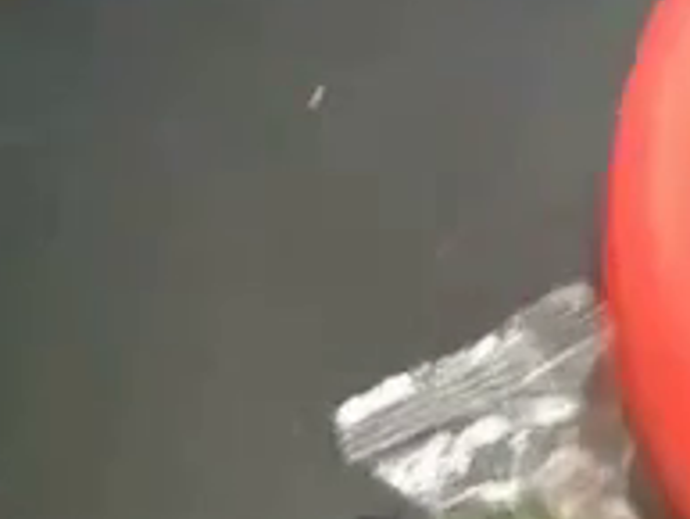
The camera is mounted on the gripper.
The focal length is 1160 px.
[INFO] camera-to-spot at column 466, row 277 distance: 16.7 cm
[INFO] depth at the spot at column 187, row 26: 19.0 cm
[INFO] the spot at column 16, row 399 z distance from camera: 17.0 cm
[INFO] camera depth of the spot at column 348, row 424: 16.1 cm
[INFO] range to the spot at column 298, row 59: 18.5 cm
